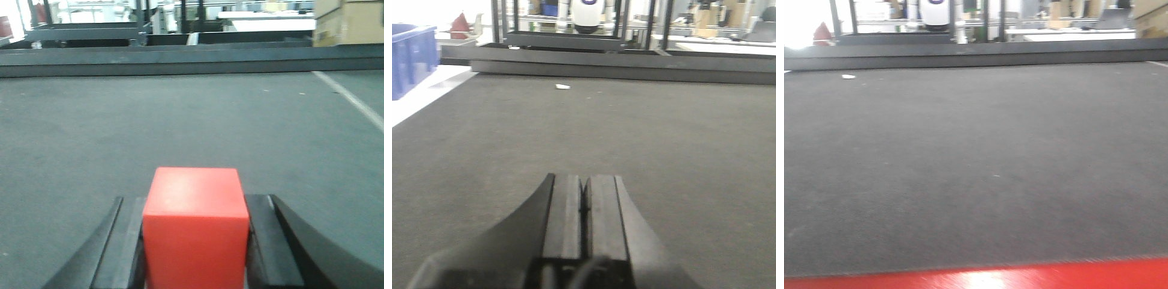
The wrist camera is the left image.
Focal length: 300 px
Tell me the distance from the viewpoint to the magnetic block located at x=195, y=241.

9.5cm

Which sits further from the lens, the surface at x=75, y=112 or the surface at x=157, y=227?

the surface at x=75, y=112

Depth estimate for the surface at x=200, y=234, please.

9.4cm

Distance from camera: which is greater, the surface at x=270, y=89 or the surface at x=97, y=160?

the surface at x=270, y=89

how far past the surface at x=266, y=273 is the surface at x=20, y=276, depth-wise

24.6cm

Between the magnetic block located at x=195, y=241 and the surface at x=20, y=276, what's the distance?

31.6cm

